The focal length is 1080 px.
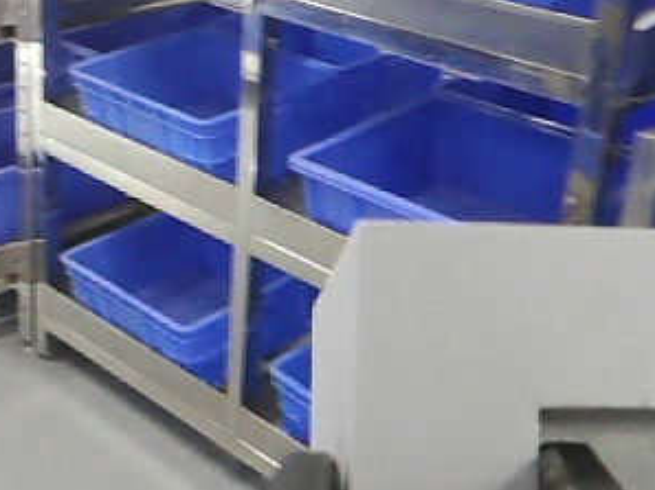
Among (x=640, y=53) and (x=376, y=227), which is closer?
(x=376, y=227)

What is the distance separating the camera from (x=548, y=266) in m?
0.118

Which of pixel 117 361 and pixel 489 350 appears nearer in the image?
pixel 489 350

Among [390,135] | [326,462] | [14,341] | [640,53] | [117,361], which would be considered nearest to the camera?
[326,462]

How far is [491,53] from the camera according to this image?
1420 mm

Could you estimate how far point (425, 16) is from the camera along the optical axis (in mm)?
1489

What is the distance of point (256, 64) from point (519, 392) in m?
1.671

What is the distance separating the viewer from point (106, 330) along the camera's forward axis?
2.270 m

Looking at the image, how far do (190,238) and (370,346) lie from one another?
2.347m

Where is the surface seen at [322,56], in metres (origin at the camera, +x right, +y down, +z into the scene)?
(-0.010, -0.397, 2.290)

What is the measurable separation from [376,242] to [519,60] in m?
1.317

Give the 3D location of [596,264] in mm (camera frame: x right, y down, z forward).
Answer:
(30, 2, 118)

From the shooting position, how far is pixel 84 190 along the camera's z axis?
2.464 metres

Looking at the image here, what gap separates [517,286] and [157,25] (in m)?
2.522

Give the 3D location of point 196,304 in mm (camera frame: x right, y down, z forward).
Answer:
(-269, 123, 2295)

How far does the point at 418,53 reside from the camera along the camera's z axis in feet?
4.966

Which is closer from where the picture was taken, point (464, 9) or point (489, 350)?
point (489, 350)

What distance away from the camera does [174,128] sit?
1.958m

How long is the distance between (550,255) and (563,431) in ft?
0.066

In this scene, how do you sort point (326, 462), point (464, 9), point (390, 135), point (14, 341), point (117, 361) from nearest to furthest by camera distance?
point (326, 462), point (464, 9), point (390, 135), point (117, 361), point (14, 341)

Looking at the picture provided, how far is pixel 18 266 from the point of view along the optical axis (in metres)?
2.479

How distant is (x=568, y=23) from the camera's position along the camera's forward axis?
132.1 centimetres

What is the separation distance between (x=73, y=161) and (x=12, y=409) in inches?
20.24
